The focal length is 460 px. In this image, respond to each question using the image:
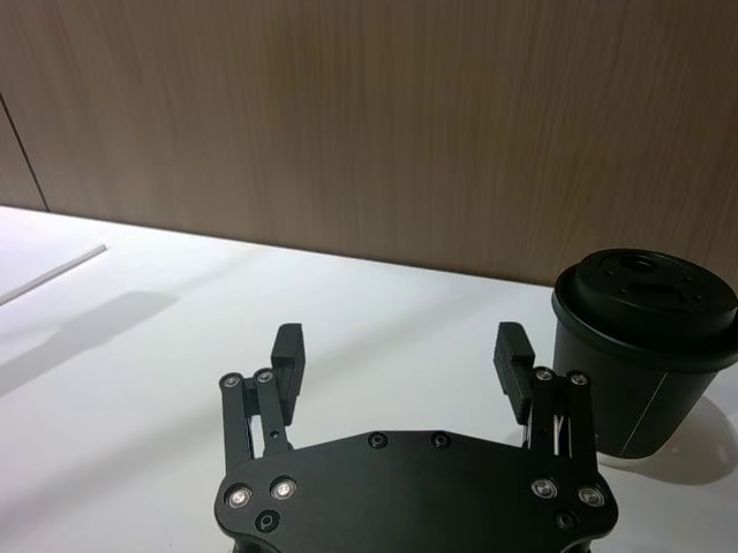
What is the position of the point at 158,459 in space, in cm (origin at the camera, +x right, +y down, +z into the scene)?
(-12.9, 11.1, 27.3)

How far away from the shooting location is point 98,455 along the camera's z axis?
275 millimetres

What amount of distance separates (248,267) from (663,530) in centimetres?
38.3

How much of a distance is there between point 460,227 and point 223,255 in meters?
0.25

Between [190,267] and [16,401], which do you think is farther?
[190,267]

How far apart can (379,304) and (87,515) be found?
0.816 feet

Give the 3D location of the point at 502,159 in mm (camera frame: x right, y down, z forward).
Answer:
(108, -96, 372)

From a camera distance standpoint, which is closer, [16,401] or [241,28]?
[16,401]

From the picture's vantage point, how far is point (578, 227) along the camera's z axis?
37.8 cm

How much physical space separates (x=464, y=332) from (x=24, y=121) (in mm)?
553

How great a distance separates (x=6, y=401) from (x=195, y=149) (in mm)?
277

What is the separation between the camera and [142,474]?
0.865ft

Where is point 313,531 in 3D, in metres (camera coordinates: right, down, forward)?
(-0.013, 0.058, 0.102)

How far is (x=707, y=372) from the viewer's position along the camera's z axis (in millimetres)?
199

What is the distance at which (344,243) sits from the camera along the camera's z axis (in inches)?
18.22

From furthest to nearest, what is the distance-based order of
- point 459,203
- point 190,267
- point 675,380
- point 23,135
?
point 23,135
point 190,267
point 459,203
point 675,380

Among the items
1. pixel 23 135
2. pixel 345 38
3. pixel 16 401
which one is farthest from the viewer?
pixel 23 135

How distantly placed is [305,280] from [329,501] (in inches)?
13.20

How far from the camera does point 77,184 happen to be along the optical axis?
54.6 centimetres

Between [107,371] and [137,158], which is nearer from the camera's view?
[107,371]

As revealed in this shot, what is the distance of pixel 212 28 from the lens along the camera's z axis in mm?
398

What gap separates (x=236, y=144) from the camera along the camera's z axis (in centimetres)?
44.7

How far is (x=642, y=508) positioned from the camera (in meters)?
0.24
